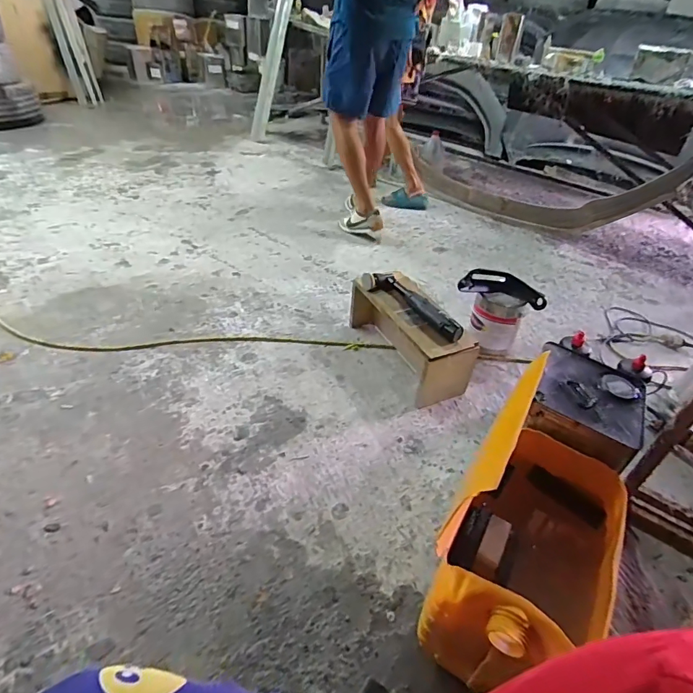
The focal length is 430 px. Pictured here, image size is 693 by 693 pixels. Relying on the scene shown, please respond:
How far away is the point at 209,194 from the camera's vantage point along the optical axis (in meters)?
2.414

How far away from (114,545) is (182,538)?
0.128 metres

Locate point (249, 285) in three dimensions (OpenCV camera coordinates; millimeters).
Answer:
(-373, -242, 1714)

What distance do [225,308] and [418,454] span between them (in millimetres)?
873

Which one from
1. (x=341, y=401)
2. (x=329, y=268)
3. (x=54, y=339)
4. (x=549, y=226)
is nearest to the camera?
(x=341, y=401)

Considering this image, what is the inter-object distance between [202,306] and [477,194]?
5.924ft

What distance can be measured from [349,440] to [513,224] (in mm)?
1884

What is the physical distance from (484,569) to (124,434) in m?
0.890

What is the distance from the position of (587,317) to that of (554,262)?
0.506 metres

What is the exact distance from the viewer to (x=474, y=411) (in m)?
1.247

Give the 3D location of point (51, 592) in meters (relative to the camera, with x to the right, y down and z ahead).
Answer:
(-0.537, 0.448, 0.874)

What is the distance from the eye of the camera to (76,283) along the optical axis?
1677 millimetres

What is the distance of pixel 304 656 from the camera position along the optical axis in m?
0.795

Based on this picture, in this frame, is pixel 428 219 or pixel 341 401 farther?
pixel 428 219

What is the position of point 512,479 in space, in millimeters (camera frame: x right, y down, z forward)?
(361, 285, 930)

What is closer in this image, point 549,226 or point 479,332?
point 479,332

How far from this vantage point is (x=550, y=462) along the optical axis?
88.7 cm

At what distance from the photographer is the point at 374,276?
4.539 ft

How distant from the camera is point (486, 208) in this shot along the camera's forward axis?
256.9 centimetres

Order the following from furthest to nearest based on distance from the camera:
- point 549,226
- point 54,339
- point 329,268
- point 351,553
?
point 549,226 → point 329,268 → point 54,339 → point 351,553

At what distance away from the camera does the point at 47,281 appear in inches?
65.85

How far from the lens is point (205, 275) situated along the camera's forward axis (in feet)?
5.737
